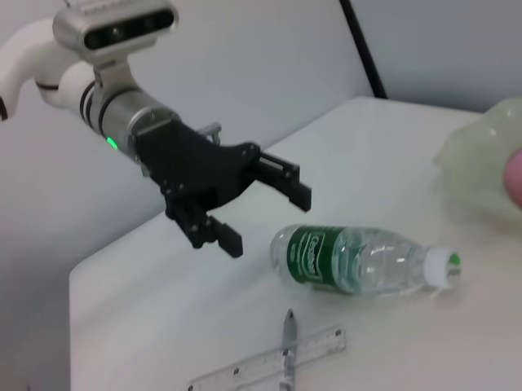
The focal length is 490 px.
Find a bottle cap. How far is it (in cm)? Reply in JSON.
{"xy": [443, 268], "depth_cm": 37.6}
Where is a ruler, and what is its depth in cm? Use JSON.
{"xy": [247, 375], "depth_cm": 42.6}
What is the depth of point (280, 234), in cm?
49.8
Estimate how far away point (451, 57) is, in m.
0.688
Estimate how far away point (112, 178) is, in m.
0.808
